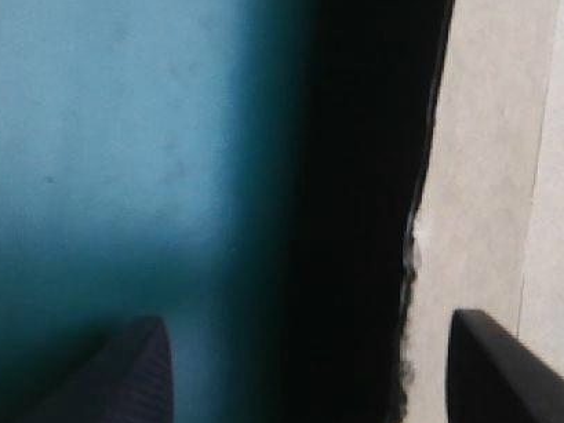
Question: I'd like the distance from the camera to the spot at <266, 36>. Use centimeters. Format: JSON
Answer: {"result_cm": 13.2}

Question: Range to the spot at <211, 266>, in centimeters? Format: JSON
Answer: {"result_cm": 13.2}

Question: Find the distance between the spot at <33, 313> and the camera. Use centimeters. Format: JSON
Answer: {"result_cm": 11.2}

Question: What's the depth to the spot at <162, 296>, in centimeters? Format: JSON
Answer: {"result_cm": 12.7}

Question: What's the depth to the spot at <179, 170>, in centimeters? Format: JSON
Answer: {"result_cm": 12.5}

